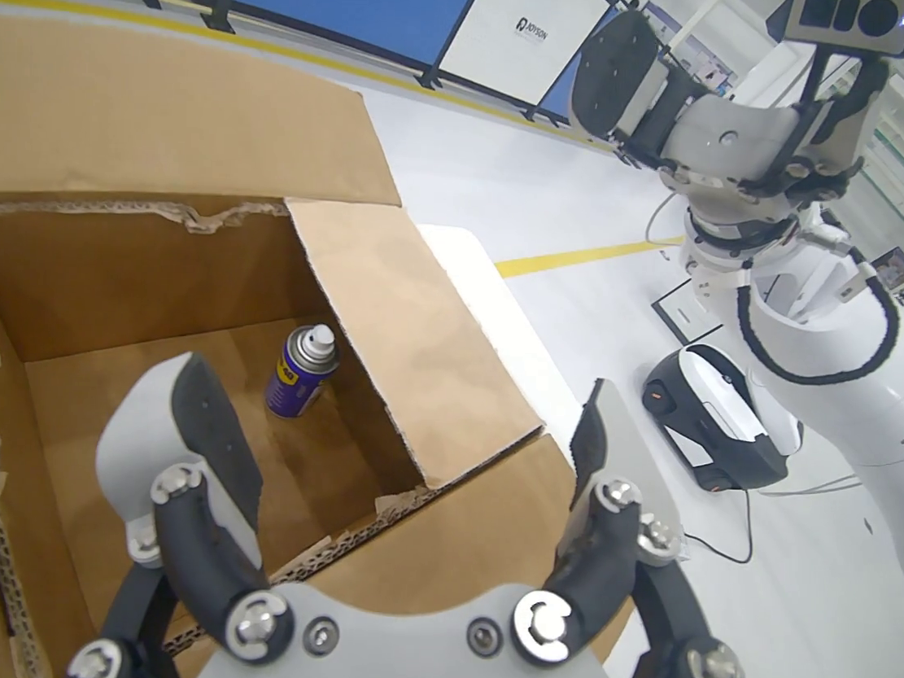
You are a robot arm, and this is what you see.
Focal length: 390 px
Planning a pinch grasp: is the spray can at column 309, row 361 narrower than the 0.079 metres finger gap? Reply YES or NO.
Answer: YES.
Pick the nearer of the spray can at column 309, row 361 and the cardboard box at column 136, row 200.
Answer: The cardboard box.
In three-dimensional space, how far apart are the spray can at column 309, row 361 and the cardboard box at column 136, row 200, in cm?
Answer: 14.9 centimetres.
